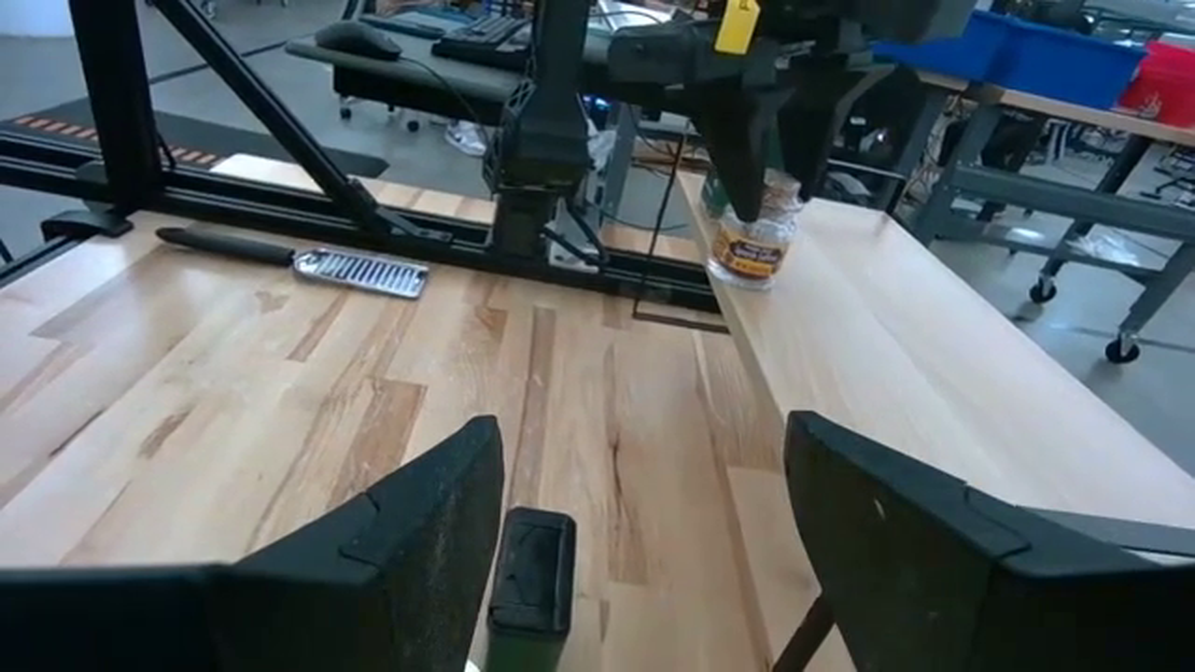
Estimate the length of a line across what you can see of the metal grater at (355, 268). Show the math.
Real size ≈ 11.8 cm
Opposite edges: (296, 256), (424, 283)
Apparent size = √((424 − 296)² + (283 − 256)²) = 131 px
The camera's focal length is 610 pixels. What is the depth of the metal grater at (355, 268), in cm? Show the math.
Depth = focal length × real size ÷ apparent size = 610 × 11.8 ÷ 131 = 54.9 cm
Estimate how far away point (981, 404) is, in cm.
28.9
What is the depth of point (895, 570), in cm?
7.5
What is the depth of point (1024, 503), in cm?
23.1
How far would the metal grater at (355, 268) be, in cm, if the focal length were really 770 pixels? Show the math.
Depth = focal length × real size ÷ apparent size = 770 × 11.8 ÷ 131 = 69.4 cm
